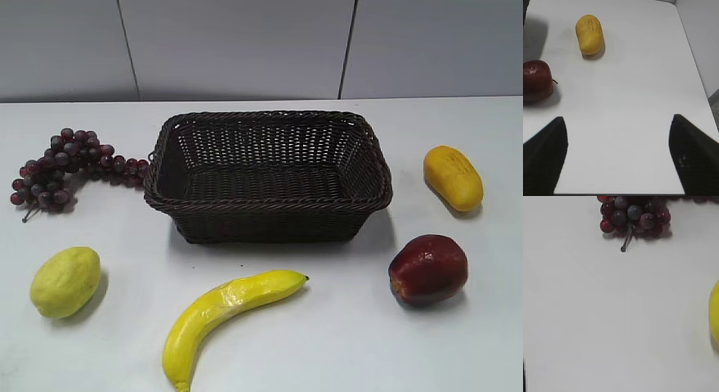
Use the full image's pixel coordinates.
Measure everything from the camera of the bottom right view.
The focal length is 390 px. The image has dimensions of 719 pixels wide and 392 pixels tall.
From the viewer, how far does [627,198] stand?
451 mm

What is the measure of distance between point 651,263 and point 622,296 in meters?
0.056

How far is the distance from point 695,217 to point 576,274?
0.554 feet

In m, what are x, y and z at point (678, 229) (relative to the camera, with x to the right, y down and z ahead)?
(0.070, -0.079, 0.476)

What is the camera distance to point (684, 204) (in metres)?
0.503

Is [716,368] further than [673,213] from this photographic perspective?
No

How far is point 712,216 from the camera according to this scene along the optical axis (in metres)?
0.489

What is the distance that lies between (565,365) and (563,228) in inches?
7.24

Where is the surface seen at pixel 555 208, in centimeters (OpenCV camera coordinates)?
(-8.4, -11.0, 50.3)

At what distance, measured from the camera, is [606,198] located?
0.471 meters

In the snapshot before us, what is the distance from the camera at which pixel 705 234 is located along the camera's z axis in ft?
1.545

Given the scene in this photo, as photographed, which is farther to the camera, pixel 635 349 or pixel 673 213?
pixel 673 213

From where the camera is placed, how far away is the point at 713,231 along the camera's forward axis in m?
0.472

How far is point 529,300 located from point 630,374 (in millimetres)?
135

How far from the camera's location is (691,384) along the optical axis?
0.359 meters

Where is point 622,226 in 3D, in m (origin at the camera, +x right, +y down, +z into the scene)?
(0.002, -0.079, 0.460)

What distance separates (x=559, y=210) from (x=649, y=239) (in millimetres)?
125

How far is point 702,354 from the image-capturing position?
0.376 metres

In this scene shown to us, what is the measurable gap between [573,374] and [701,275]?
17.5 cm

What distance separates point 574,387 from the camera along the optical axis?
0.358 m
